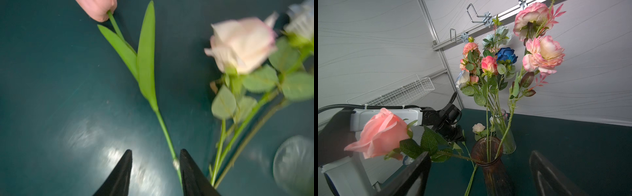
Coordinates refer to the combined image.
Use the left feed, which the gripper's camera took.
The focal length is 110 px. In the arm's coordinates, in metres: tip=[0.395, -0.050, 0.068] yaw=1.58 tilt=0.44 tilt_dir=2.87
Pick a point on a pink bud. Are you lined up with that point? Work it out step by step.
Pink bud: at (98, 8)
Going straight down, the gripper lands at: (150, 132)
Error right in the image ≈ -0.055 m
Error up in the image ≈ 0.132 m
Image right, in the arm's axes = (cos(yaw), sin(yaw)) = (cos(1.58), sin(1.58)) = (-0.009, 1.000)
Image up, in the arm's axes = (-sin(yaw), cos(yaw)) = (-1.000, -0.009)
Move = error right × image right + error up × image up = -0.055 × (-0.009, 1.000) + 0.132 × (-1.000, -0.009) = (-0.132, -0.056) m
New position = tip + move = (0.395, -0.050) + (-0.132, -0.056) = (0.263, -0.106) m
Distance to move = √((-0.132)² + (-0.056)²) = 0.143 m
Lined up (within 0.02 m)? 0.143 ≥ 0.02, so no
